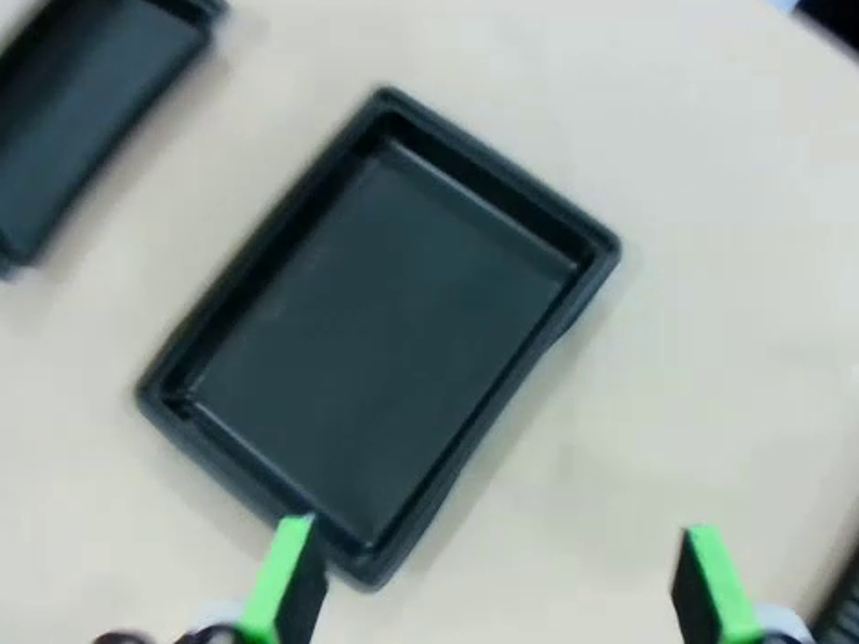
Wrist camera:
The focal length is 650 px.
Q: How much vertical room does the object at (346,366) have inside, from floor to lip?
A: around 2.8 centimeters
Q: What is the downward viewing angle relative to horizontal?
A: around 78°
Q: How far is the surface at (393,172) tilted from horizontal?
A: around 1°
